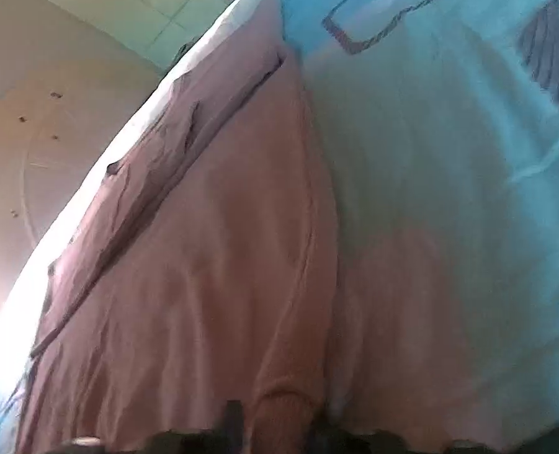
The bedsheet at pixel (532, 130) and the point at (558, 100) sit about 2 cm from each other.
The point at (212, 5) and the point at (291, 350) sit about 286 cm from each other.
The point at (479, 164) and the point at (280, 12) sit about 36 cm from each other.
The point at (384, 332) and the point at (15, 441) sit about 57 cm from each other.
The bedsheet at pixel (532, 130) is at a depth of 16 cm.
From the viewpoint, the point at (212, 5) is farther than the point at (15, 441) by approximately 211 cm.
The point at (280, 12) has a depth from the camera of 46 cm.
